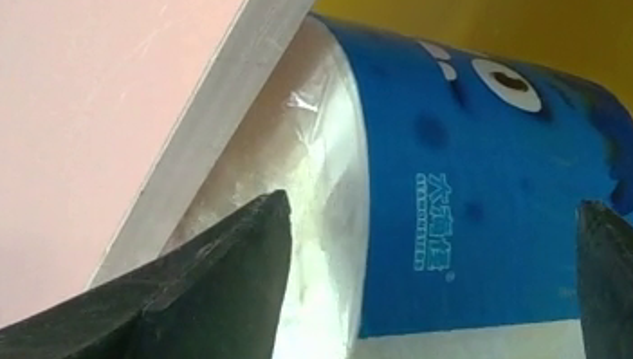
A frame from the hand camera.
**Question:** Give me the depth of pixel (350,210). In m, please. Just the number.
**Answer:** 0.156

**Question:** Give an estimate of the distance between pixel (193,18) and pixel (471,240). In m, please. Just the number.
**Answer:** 0.071

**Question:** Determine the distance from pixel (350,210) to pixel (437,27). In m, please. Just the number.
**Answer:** 0.163

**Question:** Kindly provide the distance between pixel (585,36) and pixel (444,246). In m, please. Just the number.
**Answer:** 0.110

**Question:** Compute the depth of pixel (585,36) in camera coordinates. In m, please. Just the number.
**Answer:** 0.233

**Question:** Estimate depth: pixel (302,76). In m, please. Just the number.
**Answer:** 0.170

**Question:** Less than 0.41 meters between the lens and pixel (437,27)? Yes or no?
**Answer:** Yes.

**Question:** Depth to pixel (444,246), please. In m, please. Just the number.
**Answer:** 0.159

